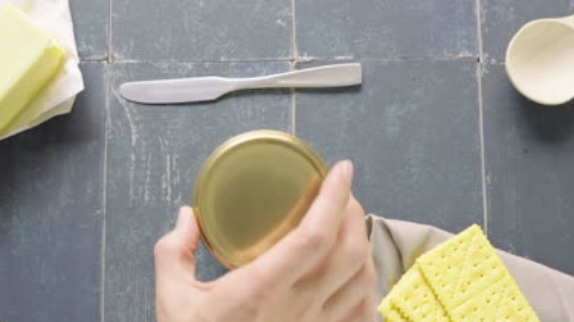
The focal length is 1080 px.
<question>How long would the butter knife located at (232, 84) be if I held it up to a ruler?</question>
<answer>19.5 centimetres</answer>
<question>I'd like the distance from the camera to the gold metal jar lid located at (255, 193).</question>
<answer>70.9 centimetres</answer>
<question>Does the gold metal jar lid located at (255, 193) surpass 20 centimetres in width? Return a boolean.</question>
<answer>false</answer>
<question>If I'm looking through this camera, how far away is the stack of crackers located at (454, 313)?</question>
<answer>83.3 centimetres</answer>
